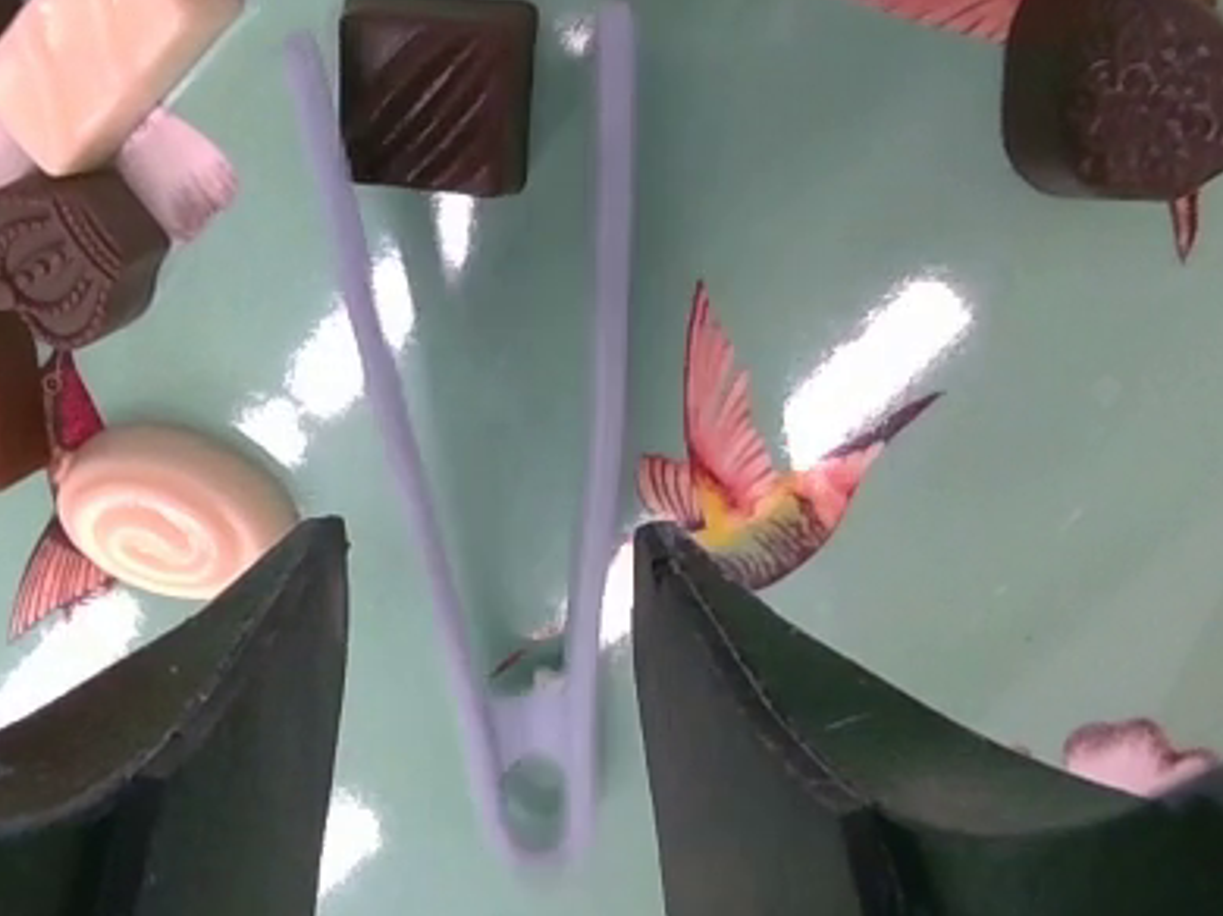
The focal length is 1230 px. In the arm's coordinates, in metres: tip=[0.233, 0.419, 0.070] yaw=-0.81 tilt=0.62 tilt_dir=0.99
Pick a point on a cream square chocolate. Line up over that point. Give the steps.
Cream square chocolate: pixel (130, 10)
Going straight down, the gripper lands at: (535, 429)
Offset right in the image ≈ -0.052 m
Offset up in the image ≈ 0.062 m
Image right, in the arm's axes = (cos(yaw), sin(yaw)) = (cos(-0.81), sin(-0.81)) = (0.689, -0.724)
Image up, in the arm's axes = (-sin(yaw), cos(yaw)) = (0.724, 0.689)
Move = offset right × image right + offset up × image up = -0.052 × (0.689, -0.724) + 0.062 × (0.724, 0.689) = (0.009, 0.080) m
Goal = tip + move = (0.233, 0.419) + (0.009, 0.080) = (0.242, 0.499) m
Distance to move = √(0.009² + 0.080²) = 0.081 m
Lined up already (within 0.02 m)? 0.081 ≥ 0.02, so no
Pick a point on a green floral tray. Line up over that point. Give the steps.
Green floral tray: pixel (1177, 475)
Going straight down, the gripper lands at: (535, 429)
Offset right in the image ≈ 0.096 m
Offset up in the image ≈ -0.005 m
Image right, in the arm's axes = (cos(yaw), sin(yaw)) = (cos(-0.81), sin(-0.81)) = (0.689, -0.724)
Image up, in the arm's axes = (-sin(yaw), cos(yaw)) = (0.724, 0.689)
Move = offset right × image right + offset up × image up = 0.096 × (0.689, -0.724) + (-0.005) × (0.724, 0.689) = (0.063, -0.073) m
Goal = tip + move = (0.233, 0.419) + (0.063, -0.073) = (0.296, 0.346) m
Distance to move = √(0.063² + (-0.073)²) = 0.096 m
Lined up already (within 0.02 m)? 0.096 ≥ 0.02, so no
